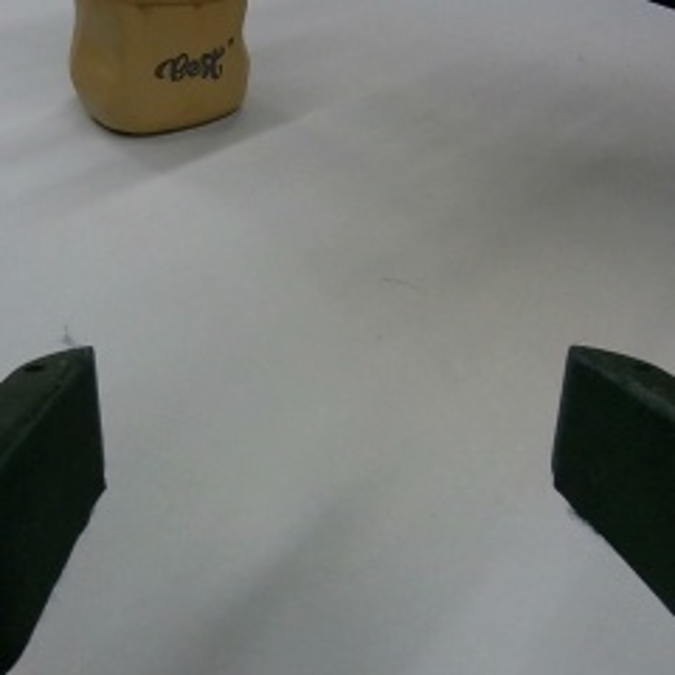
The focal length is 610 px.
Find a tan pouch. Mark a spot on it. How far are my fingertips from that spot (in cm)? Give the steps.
Where the fingertips would meet: at (333, 378), depth ~ 11.4 cm
Tan pouch: at (158, 54), depth ~ 25.9 cm
Ahead = object depth - fingertip depth = 25.9 - 11.4 = 14.5 cm
Right of the fingertips ~ -6.2 cm
Down from the fingertips ~ -12.8 cm
Straight-line distance = sqrt(ahead**2 + right**2 + down**2) = sqrt(14.5**2 + (-6.2)**2 + (-12.8)**2) = 20.3 cm
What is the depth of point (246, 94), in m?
0.33
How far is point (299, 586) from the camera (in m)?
0.15
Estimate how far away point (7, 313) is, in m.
0.21
